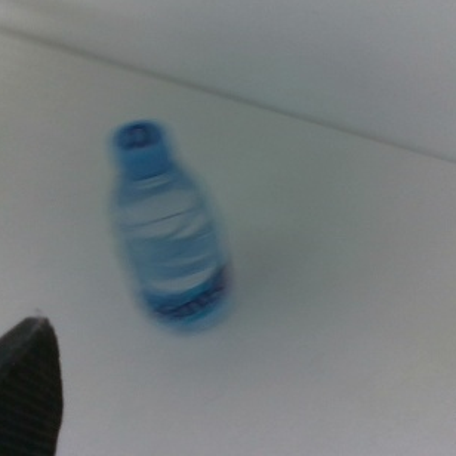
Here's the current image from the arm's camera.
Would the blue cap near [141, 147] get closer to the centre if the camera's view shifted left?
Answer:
yes
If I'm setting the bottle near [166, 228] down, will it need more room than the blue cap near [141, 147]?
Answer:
yes
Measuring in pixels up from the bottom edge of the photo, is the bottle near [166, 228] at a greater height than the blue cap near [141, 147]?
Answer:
no
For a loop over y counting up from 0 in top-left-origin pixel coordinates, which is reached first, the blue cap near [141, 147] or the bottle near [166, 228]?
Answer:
the blue cap
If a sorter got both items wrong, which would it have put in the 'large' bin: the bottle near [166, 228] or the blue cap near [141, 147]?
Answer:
the blue cap
